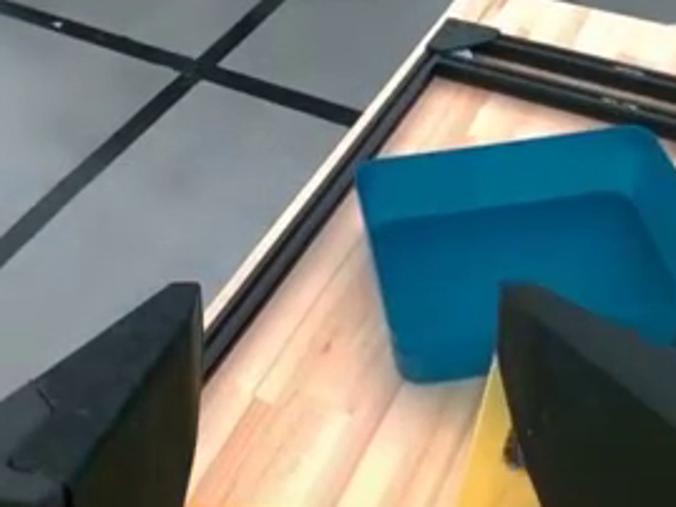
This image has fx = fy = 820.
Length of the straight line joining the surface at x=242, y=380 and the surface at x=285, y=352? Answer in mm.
41 millimeters.
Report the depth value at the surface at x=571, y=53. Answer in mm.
854 millimeters.
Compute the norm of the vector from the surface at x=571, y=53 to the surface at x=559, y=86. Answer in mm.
57 millimeters.
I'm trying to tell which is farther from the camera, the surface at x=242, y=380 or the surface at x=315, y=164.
The surface at x=315, y=164.
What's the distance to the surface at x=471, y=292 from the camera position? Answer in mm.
678 millimeters.
